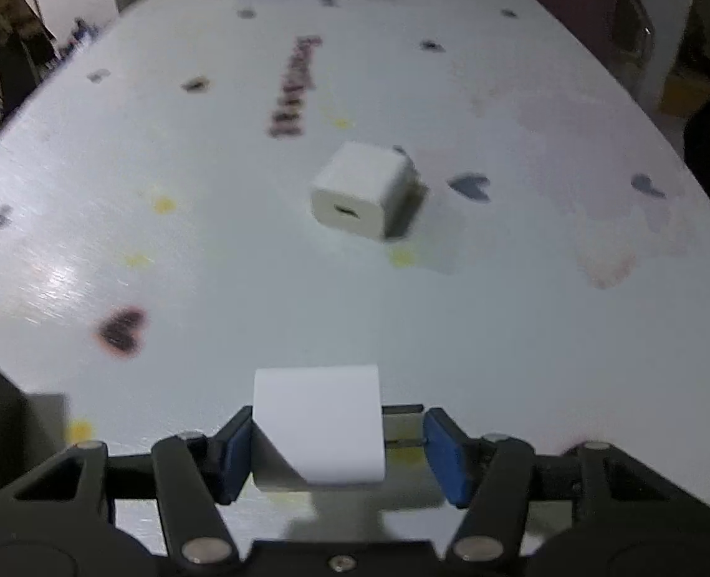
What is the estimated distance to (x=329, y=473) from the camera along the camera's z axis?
0.12m

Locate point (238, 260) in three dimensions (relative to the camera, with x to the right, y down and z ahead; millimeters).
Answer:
(-64, -16, 251)

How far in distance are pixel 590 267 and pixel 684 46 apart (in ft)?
8.29

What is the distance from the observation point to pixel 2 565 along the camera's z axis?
4.0 centimetres

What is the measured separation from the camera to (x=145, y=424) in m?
0.19

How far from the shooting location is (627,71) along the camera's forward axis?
1.68 meters

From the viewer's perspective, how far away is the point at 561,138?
1.093 feet

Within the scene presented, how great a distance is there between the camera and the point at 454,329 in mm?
220

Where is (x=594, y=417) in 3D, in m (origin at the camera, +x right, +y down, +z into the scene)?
(0.111, 0.059, 0.188)

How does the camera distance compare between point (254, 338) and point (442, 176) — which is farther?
point (442, 176)

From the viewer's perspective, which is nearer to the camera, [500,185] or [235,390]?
[235,390]

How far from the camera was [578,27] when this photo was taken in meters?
1.39

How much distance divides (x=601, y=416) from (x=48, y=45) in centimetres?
174.9

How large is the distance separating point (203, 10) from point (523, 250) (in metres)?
0.59

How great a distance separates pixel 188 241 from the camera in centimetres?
26.1

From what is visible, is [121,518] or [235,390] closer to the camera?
[121,518]

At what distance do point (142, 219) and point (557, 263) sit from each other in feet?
0.84
